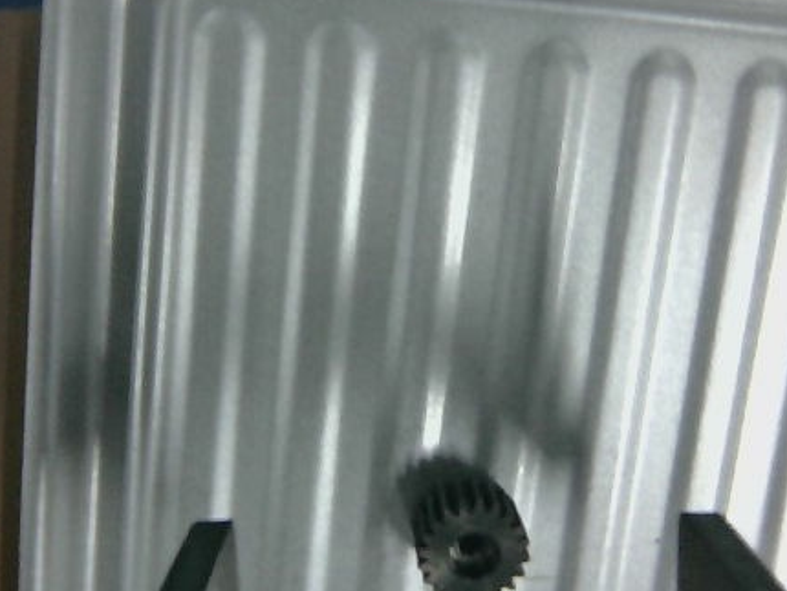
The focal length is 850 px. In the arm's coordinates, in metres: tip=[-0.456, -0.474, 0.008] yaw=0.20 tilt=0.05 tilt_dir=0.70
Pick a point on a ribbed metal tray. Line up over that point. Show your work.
Ribbed metal tray: at (555, 180)
Going straight down, the gripper lands at: (451, 543)
Error right in the image ≈ 0.022 m
Error up in the image ≈ 0.068 m
Image right, in the arm's axes = (cos(yaw), sin(yaw)) = (cos(0.20), sin(0.20)) = (0.980, 0.199)
Image up, in the arm's axes = (-sin(yaw), cos(yaw)) = (-0.199, 0.980)
Move = error right × image right + error up × image up = 0.022 × (0.980, 0.199) + 0.068 × (-0.199, 0.980) = (0.008, 0.071) m
Goal = tip + move = (-0.456, -0.474) + (0.008, 0.071) = (-0.448, -0.403) m
Length of the move = √(0.008² + 0.071²) = 0.071 m
Lined up already (within 0.02 m)? 0.071 ≥ 0.02, so no
